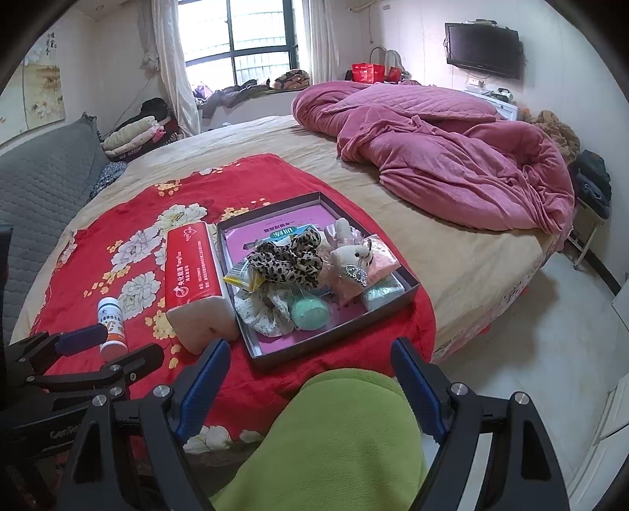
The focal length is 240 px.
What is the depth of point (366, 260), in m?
0.26
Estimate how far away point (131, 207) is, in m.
0.61
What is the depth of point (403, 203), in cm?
50.2
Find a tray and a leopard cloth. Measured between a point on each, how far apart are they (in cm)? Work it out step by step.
Tray: at (313, 208), depth ≈ 49.1 cm
Leopard cloth: at (295, 263), depth ≈ 26.8 cm
Gap across the image ≈ 12.8 cm
Depth gap = 49.1 - 26.8 = 22.3 cm
Straight-line distance = √(gap across the image² + depth gap²) = √(12.8² + 22.3²) = 25.7 cm
